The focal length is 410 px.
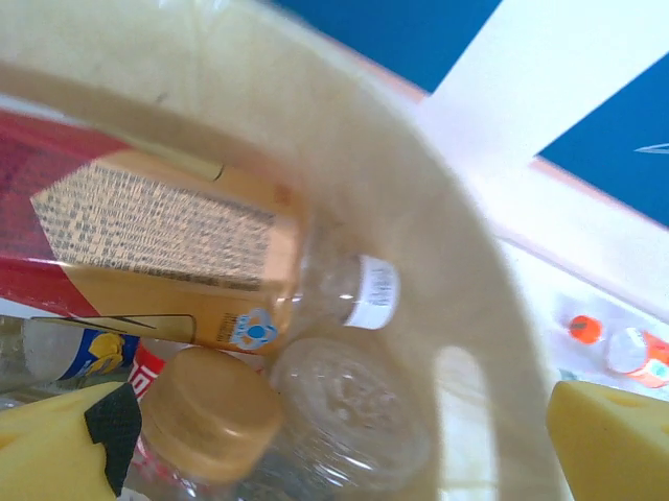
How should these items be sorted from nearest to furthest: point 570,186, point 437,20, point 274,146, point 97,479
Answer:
point 97,479 → point 274,146 → point 437,20 → point 570,186

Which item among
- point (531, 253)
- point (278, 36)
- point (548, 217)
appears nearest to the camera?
point (278, 36)

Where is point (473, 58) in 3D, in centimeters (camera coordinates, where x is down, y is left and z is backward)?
(-16.5, -11.9, -35.3)

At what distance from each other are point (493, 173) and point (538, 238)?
0.13 m

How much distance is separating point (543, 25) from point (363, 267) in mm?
275

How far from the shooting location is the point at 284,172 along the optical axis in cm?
17.9

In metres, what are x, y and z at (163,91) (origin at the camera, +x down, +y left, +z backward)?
(-0.062, 0.067, -0.161)

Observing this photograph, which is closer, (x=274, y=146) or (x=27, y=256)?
(x=27, y=256)

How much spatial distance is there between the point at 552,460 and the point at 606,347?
19.23 inches

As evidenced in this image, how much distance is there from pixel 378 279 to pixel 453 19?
271 mm

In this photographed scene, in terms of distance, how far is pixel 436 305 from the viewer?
0.15 m

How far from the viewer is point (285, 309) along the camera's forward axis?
0.452 ft

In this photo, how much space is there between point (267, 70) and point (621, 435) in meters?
0.14

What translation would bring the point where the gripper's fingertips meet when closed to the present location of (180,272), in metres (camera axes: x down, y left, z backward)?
(-0.028, 0.047, -0.028)

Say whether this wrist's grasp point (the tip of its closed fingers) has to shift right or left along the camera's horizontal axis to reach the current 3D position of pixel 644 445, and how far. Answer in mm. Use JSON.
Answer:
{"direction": "right", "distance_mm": 48}

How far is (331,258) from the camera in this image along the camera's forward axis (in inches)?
6.68

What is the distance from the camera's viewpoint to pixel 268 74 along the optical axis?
149 millimetres

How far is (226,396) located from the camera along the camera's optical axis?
12.7 centimetres

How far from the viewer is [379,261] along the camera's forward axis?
17.0 centimetres

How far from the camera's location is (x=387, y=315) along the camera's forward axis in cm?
16.5

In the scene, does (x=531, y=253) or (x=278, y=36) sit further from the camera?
(x=531, y=253)

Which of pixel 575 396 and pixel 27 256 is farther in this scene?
pixel 27 256

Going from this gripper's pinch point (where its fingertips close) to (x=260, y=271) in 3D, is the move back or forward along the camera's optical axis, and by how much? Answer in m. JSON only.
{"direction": "forward", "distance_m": 0.038}

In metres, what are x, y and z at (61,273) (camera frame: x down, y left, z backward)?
(0.007, 0.074, -0.110)

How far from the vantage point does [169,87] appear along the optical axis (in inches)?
6.27

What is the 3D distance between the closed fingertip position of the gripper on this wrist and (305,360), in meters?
0.07

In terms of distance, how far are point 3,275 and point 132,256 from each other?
3.1 cm
